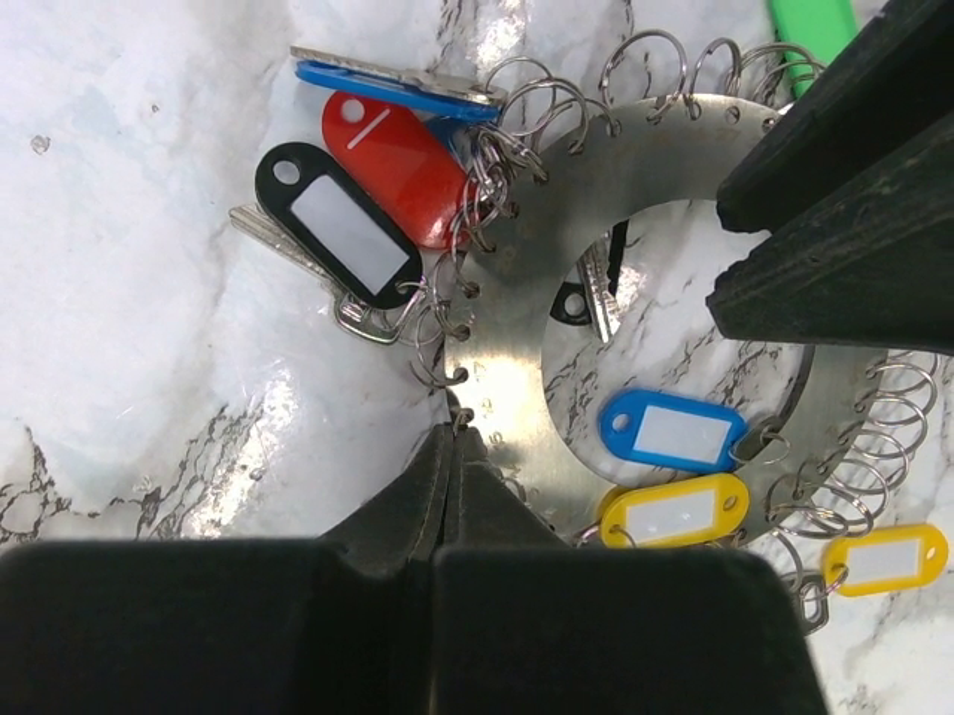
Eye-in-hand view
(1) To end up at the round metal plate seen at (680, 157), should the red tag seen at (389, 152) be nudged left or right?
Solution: right
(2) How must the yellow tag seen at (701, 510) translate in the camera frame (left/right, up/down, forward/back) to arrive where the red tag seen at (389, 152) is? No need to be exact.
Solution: left: 0.09 meters, then up: 0.10 meters, then back: 0.03 meters
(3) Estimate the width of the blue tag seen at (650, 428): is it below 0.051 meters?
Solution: yes
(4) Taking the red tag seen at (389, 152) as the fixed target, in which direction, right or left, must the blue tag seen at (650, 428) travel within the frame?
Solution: left
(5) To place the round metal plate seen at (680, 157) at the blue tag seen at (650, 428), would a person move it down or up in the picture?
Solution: down
